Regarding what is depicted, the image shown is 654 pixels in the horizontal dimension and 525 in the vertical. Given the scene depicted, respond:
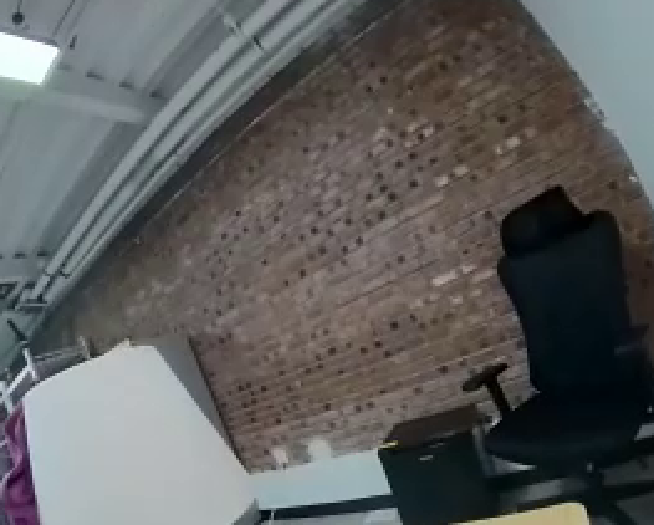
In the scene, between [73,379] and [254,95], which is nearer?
[73,379]

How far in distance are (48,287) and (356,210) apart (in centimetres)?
264.3

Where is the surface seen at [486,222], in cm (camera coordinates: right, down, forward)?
(72.9, -20.0, 184.7)

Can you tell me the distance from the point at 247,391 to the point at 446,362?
1226mm

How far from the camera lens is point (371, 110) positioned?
6.740 ft

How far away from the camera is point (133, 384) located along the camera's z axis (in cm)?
25.6

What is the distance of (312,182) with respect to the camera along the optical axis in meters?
2.176

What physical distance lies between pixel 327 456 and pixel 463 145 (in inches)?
70.60

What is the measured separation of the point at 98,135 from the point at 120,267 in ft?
3.475

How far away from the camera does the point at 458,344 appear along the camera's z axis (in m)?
1.869

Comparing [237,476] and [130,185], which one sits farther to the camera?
[130,185]

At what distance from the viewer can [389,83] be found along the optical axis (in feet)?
6.620

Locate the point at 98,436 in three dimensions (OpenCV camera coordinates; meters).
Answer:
(-0.163, 0.122, 0.218)

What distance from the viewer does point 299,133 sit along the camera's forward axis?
7.219ft

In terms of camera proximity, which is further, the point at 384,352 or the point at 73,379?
the point at 384,352

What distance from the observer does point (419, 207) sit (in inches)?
77.31

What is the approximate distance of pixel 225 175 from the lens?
2.390m
